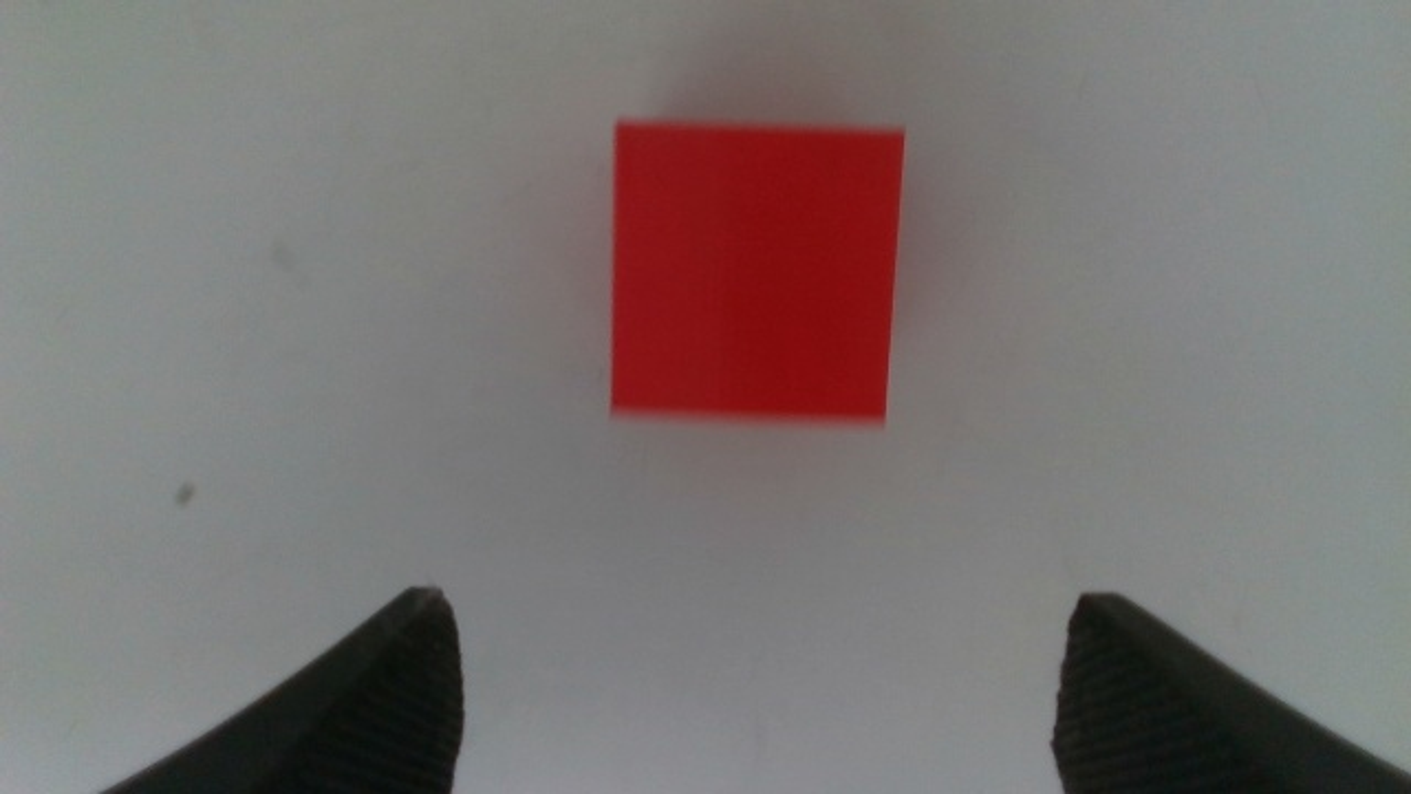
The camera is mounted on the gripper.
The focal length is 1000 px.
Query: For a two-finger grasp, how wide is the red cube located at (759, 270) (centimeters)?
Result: 4.8
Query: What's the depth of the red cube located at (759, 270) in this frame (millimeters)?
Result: 172
